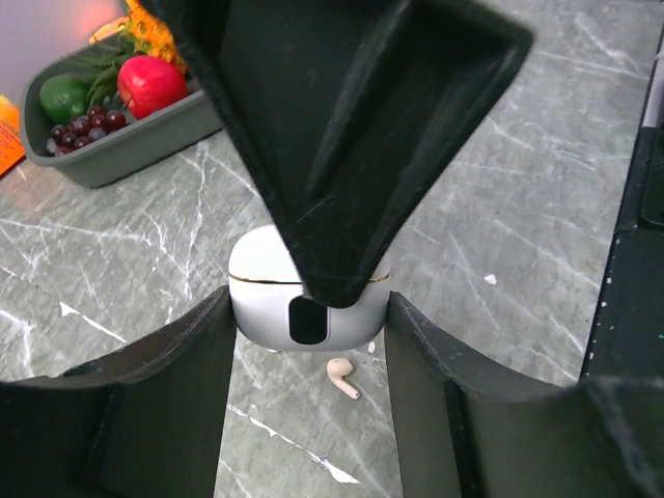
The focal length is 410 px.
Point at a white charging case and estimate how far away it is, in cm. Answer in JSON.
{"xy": [265, 296], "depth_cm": 12.7}
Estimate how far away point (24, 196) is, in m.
0.504
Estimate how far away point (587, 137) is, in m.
0.374
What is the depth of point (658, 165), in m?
0.334
